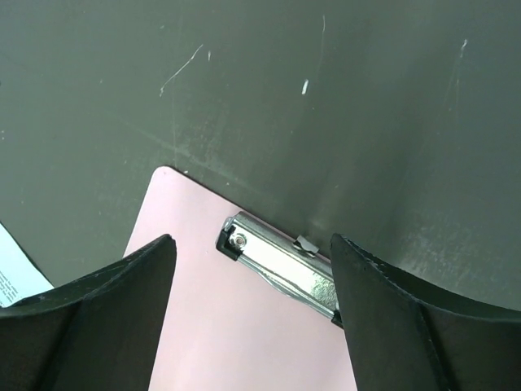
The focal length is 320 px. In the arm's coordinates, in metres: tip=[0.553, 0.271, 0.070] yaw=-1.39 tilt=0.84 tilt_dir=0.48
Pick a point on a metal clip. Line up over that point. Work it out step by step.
Metal clip: pixel (291, 265)
Going straight down, the gripper lands at: (277, 225)
Offset right in the image ≈ 0.010 m
Offset up in the image ≈ -0.023 m
Image right, in the arm's axes = (cos(yaw), sin(yaw)) = (cos(-1.39), sin(-1.39)) = (0.180, -0.984)
Image up, in the arm's axes = (-sin(yaw), cos(yaw)) = (0.984, 0.180)
Move = offset right × image right + offset up × image up = 0.010 × (0.180, -0.984) + (-0.023) × (0.984, 0.180) = (-0.021, -0.014) m
Goal = tip + move = (0.553, 0.271) + (-0.021, -0.014) = (0.532, 0.257) m
Distance to move = √((-0.021)² + (-0.014)²) = 0.025 m
Lined up before moving (within 0.02 m)? 0.025 ≥ 0.02, so no
